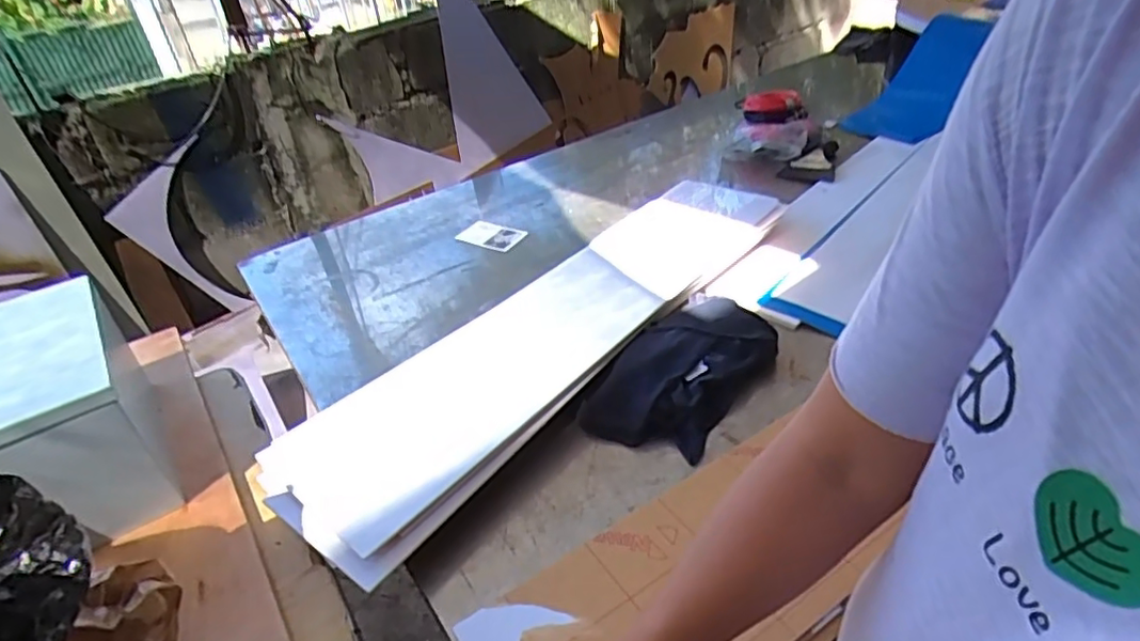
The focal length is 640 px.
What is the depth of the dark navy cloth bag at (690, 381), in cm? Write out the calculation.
Edge pixels: (737, 303), (627, 447)
Actual span ~ 25.3 cm
Span in pixels = sqrt((737 - 627)**2 + (447 - 303)**2) = 181 px
Distance from the camera = focal length * actual span / span in pixels = 640 * 25.3 / 181 = 89.5 cm
